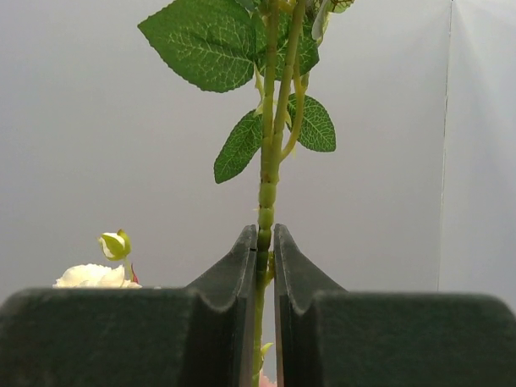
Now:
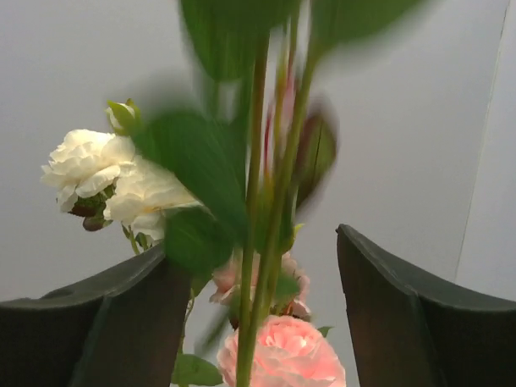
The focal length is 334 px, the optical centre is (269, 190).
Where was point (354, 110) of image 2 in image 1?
[322, 205]
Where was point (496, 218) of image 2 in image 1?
hidden
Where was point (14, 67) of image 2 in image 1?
[14, 181]
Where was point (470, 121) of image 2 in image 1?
[426, 209]
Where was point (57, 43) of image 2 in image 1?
[54, 159]
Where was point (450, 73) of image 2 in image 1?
[403, 169]
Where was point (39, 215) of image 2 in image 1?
hidden
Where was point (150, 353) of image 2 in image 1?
on the gripper
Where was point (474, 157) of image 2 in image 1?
[434, 241]
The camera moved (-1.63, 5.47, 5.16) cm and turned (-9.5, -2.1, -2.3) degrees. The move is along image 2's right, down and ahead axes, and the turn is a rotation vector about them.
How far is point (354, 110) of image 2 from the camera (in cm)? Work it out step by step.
Match in image 1: (322, 205)
Lens distortion: small
Corrected for the turn = (322, 205) rotated by (9.5, 2.1, 2.3) degrees = (335, 152)
Parallax in y = 152 - 110 = 42 px
Pixels from centre = 152 - 190 = -38 px
Depth = (focal length × move down - pixels from centre × move ahead) / parallax = (334 × 5.47 - (-38) × 5.16) / 42 = (1826.98 - (-196.08)) / 42 = 2023.06 / 42 = 48.2 cm
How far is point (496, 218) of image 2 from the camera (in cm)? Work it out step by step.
Match in image 1: hidden, so can't triangulate
Depth ≈ 46.3 cm
